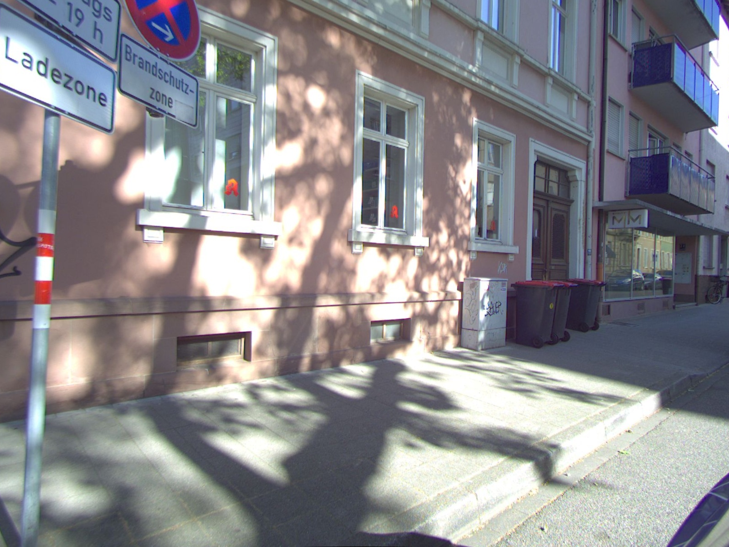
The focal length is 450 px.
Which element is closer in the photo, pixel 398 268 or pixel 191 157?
pixel 191 157

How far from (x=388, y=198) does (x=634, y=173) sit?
8.42 metres

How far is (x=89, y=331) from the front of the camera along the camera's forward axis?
3.77m

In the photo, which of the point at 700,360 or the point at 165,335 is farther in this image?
the point at 700,360

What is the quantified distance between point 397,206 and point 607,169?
6.96 meters

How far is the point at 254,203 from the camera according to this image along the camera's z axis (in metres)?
5.02

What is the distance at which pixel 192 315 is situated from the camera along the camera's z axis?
4355 millimetres

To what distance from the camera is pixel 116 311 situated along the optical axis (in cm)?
388

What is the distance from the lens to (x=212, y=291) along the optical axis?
14.9 ft

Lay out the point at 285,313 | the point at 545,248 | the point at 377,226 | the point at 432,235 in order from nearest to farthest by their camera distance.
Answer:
the point at 285,313, the point at 377,226, the point at 432,235, the point at 545,248

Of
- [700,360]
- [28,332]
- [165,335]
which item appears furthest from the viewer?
[700,360]

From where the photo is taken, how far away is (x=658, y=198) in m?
12.8

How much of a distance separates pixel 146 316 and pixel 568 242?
9122 mm

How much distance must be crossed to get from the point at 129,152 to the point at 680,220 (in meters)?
15.0

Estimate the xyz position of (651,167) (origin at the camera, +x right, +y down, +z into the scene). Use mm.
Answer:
(7412, -2620, 11720)

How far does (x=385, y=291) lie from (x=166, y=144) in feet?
10.3

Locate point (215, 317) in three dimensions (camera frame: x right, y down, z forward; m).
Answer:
(-1.49, 0.42, 4.52)

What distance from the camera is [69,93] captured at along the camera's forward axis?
1.92 m

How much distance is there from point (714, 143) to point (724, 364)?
49.4 ft

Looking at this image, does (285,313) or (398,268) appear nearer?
(285,313)

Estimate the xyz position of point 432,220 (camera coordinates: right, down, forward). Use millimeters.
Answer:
(1018, -763, 6784)

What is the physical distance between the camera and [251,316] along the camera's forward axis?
15.6ft

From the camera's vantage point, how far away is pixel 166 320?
4172 millimetres
